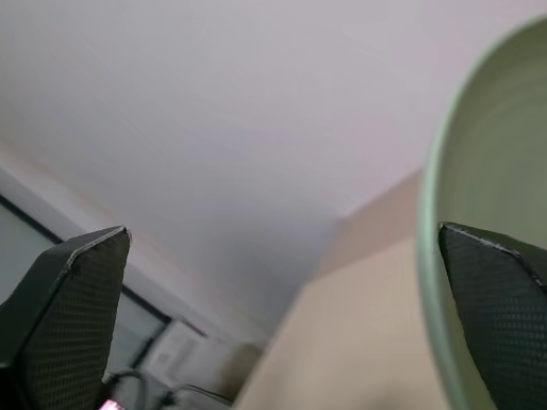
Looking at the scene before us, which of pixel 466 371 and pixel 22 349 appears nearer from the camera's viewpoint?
pixel 22 349

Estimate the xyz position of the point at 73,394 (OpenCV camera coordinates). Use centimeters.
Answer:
(-3.3, 3.1, 6.6)

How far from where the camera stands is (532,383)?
0.071m

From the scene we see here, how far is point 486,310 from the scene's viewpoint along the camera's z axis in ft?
0.272

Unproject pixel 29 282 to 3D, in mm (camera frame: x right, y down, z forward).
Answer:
(-40, 13, 66)

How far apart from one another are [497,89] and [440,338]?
84 millimetres

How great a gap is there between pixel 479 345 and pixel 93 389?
0.074 meters

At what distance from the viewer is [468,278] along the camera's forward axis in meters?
0.090

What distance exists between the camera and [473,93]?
12.7 cm

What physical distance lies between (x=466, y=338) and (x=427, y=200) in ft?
0.114

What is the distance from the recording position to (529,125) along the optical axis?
142 millimetres

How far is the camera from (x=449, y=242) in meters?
0.098

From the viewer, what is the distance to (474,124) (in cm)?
13.3

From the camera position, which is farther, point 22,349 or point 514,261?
point 514,261

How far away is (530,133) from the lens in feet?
0.467

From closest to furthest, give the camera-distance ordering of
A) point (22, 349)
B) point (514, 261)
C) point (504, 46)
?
point (22, 349) → point (514, 261) → point (504, 46)

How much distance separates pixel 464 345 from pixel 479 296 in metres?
0.013

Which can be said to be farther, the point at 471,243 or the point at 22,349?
the point at 471,243

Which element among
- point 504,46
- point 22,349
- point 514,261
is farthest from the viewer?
point 504,46

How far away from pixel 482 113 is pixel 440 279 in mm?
64

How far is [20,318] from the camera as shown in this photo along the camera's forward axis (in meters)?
0.059

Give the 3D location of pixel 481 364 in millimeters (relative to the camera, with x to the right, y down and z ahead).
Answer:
(40, 31, 83)

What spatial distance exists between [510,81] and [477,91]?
1.6cm
